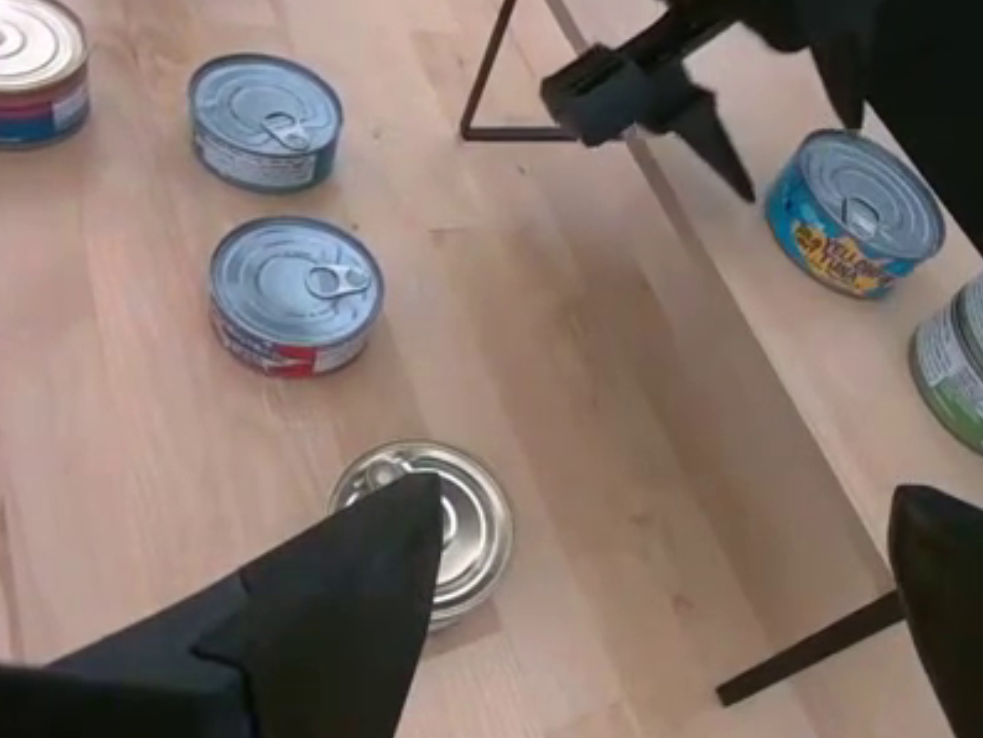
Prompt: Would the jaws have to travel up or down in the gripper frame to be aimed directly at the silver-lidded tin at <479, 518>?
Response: Down

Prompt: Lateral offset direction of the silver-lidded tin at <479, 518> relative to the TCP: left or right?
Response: Left

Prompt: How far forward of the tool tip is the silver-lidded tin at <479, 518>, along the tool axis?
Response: 228 mm

